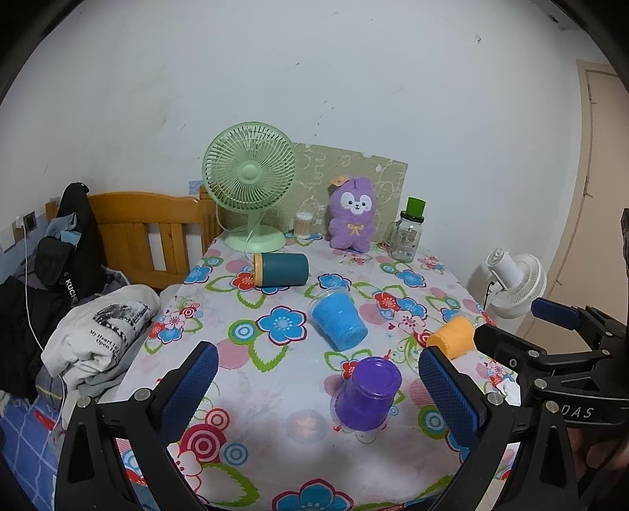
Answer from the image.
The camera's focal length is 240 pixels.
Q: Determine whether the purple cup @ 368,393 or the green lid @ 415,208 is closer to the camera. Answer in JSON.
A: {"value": "purple cup"}
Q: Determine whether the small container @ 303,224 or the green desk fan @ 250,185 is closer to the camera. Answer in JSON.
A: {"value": "green desk fan"}
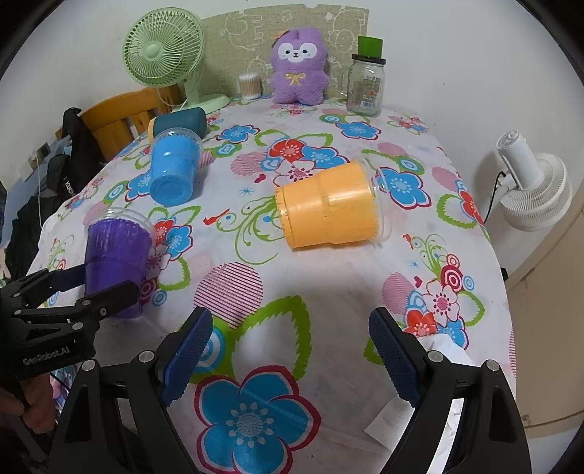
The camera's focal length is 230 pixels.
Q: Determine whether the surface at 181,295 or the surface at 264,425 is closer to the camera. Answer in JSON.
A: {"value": "surface at 264,425"}
